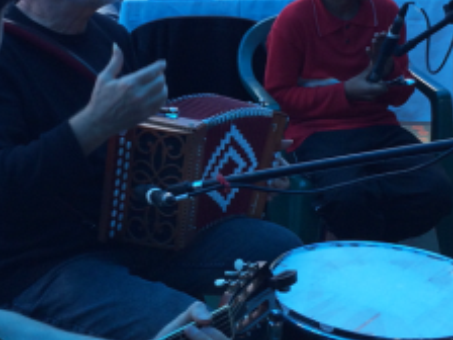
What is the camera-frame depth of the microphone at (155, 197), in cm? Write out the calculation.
Edge pixels: (133, 191), (177, 202)
True size parallel to the image plane ≈ 8.4 cm
Size in the image = √((177 − 133)² + (202 − 191)²) = 45 px
Focal length ≈ 860 px
Distance = focal length × true size / size in the image = 860 × 8.4 / 45 = 160.5 cm
